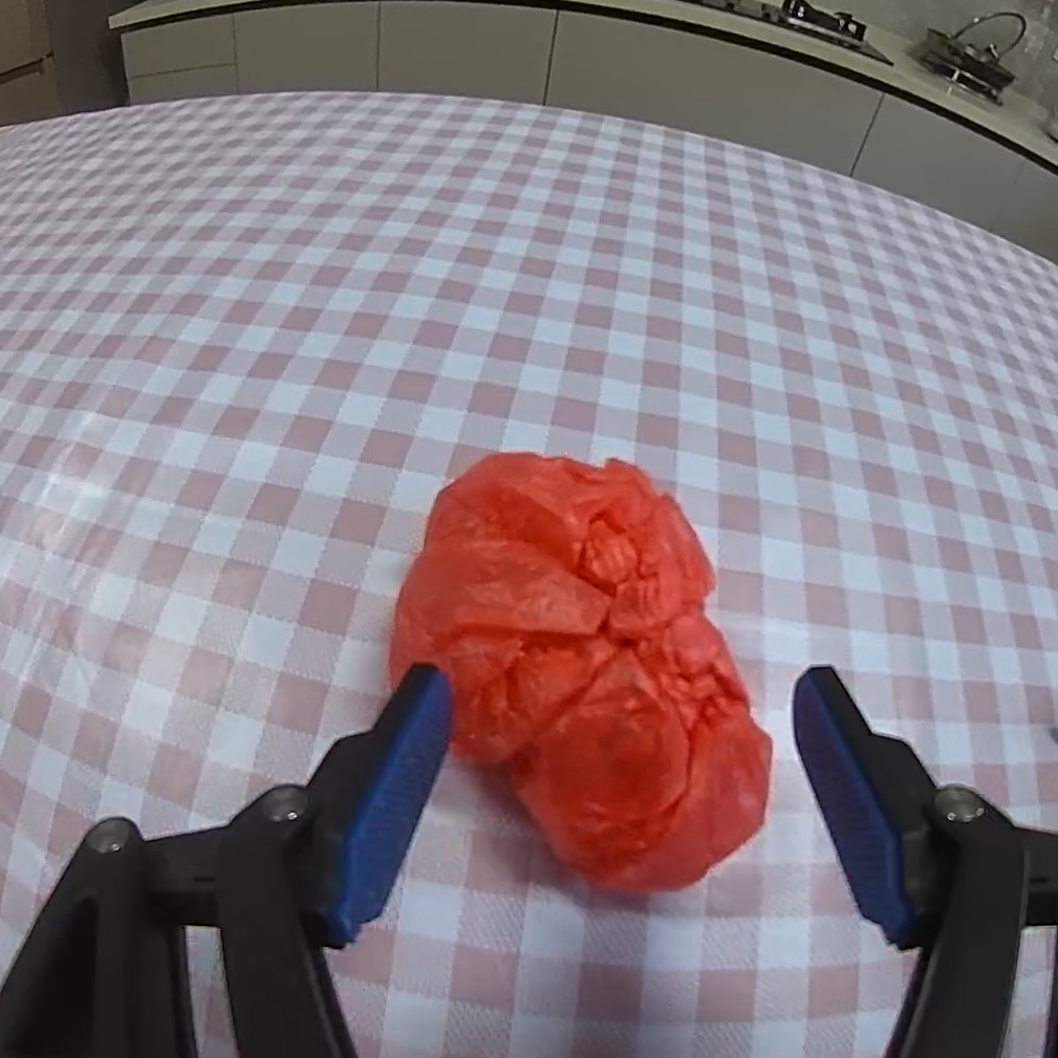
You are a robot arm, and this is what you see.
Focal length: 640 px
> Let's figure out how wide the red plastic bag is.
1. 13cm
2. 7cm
2. 7cm
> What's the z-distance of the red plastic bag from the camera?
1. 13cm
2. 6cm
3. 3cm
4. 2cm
1. 13cm
